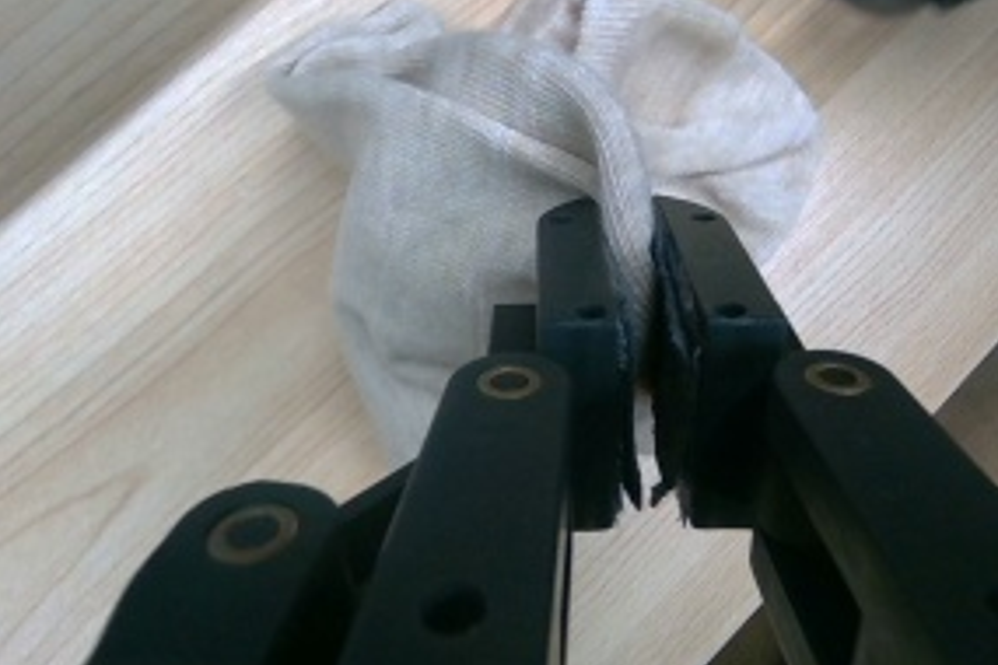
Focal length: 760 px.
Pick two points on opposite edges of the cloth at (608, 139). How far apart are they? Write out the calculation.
True size: about 9.5 cm
Opposite edges: (336, 255), (778, 68)
Size in the image = sqrt((778 - 336)^2 + (255 - 68)^2) = 480 px
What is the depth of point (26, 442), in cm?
14.3
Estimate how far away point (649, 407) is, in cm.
10.4
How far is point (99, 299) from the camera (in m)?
0.145
